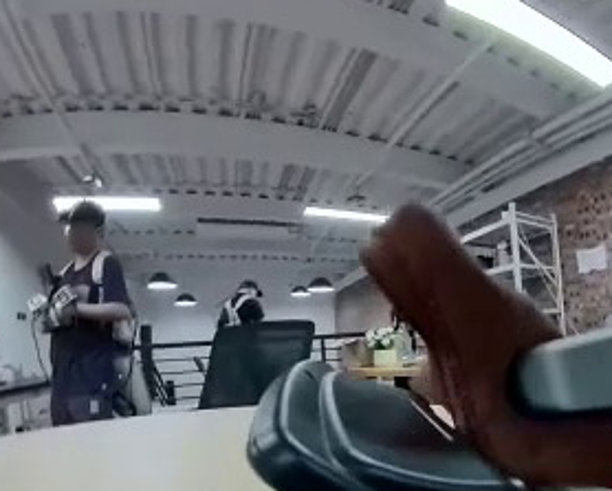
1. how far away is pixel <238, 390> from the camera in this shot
130.4cm
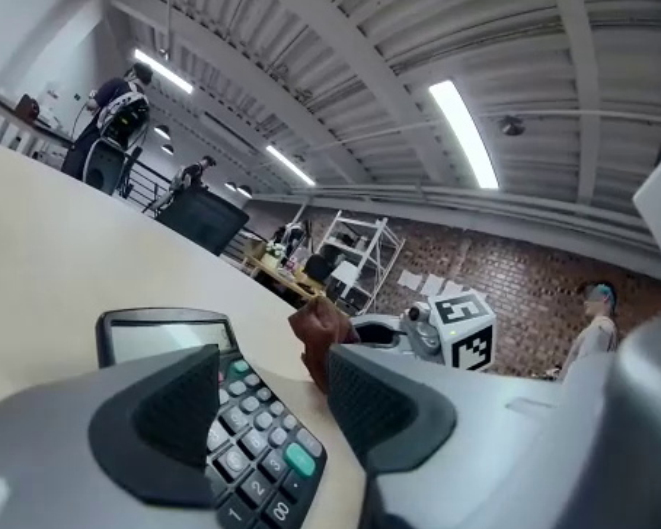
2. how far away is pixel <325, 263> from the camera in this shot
239.8cm
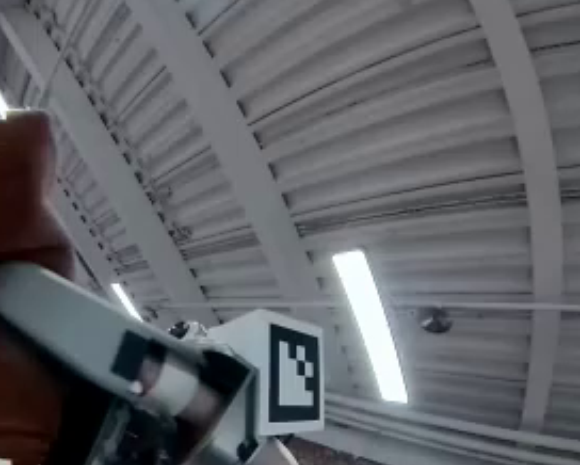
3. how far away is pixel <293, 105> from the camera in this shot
233.0cm
